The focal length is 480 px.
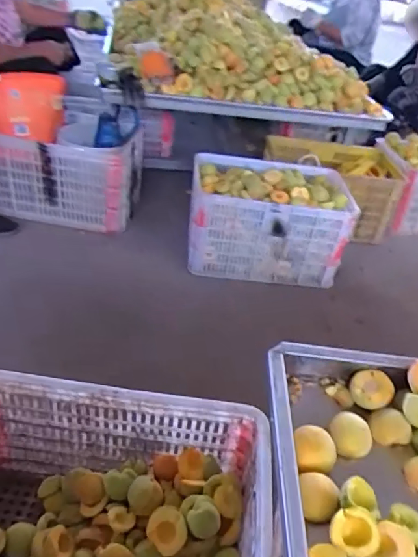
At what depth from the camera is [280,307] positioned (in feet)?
5.565

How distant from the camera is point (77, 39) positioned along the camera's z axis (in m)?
2.639

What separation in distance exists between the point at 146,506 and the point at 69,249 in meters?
1.167

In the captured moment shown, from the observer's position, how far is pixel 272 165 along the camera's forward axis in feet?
5.866

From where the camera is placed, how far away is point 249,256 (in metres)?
1.676

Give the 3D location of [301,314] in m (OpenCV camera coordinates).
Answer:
(0.326, 0.130, 1.686)

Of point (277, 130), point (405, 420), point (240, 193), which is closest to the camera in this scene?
point (405, 420)

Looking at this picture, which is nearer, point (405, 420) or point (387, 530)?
point (387, 530)

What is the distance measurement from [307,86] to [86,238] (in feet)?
3.389

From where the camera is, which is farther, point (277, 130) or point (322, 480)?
point (277, 130)

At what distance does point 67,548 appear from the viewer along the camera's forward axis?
2.601 ft

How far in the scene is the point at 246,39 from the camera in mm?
1989

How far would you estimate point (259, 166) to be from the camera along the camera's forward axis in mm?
1813

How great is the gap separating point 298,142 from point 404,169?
478 millimetres

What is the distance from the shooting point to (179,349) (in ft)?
5.969

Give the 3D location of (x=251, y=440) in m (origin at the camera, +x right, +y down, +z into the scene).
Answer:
(0.077, 0.297, 0.858)

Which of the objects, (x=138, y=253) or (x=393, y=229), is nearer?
(x=138, y=253)

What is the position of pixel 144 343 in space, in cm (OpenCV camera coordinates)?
(-24.1, 24.7, 182.0)

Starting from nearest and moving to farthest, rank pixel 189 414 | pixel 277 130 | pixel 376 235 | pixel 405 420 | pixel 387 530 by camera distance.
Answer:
pixel 387 530
pixel 405 420
pixel 189 414
pixel 376 235
pixel 277 130

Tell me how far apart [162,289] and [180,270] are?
10.1 centimetres

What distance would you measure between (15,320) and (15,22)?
1.247 m

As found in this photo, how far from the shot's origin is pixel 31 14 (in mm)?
2309

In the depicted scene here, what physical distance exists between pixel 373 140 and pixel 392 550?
2177mm
